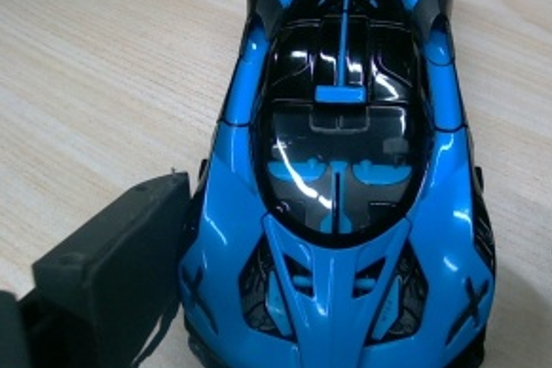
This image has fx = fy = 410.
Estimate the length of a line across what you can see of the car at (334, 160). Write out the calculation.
True size ≈ 6.2 cm
Endpoints: (209, 160), (471, 160)
Size in pixels = 471 − 209 = 262 px
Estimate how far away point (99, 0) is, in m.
0.17
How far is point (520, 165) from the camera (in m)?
0.12
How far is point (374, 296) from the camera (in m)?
0.08
